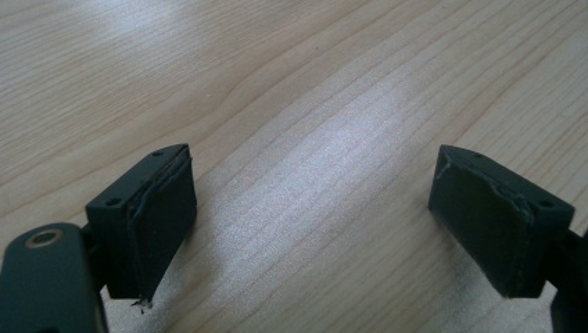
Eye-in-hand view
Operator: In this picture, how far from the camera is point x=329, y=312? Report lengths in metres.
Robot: 0.091 m
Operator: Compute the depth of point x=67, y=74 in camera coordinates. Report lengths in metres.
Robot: 0.126 m
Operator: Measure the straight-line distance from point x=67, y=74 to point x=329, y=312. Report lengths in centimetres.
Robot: 13.9 cm
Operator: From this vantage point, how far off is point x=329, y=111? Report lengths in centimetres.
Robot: 12.1 cm
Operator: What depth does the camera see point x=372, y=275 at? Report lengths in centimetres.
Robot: 9.6 cm
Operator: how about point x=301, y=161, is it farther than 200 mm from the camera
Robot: Nope
